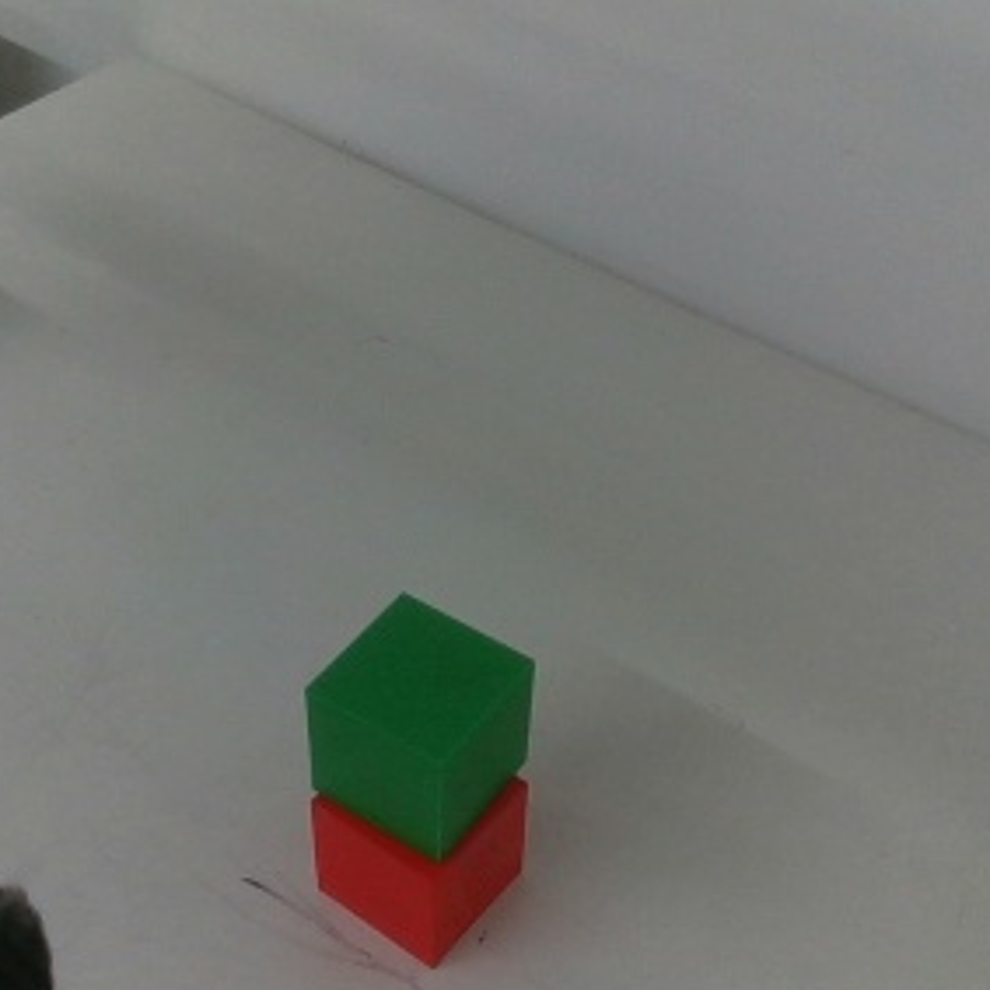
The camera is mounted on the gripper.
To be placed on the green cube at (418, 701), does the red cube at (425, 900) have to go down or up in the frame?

up

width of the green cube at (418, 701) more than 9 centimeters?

nope

